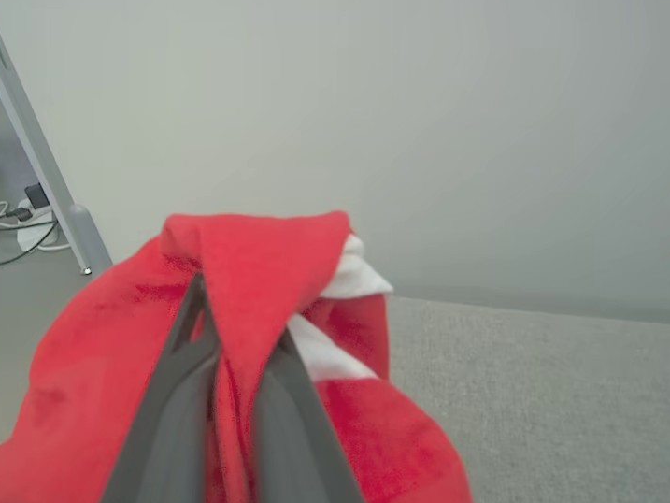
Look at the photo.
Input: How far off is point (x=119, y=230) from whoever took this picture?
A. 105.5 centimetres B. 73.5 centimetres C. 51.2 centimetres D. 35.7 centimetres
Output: B.
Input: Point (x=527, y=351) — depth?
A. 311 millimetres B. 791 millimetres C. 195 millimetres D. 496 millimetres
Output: A.
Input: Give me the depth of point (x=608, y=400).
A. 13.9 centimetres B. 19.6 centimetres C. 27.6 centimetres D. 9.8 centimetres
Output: C.
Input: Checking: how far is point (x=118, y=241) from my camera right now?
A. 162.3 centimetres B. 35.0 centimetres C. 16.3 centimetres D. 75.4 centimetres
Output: D.
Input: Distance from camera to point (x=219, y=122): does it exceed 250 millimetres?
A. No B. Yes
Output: B.
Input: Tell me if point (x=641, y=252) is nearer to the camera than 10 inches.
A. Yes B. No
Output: B.
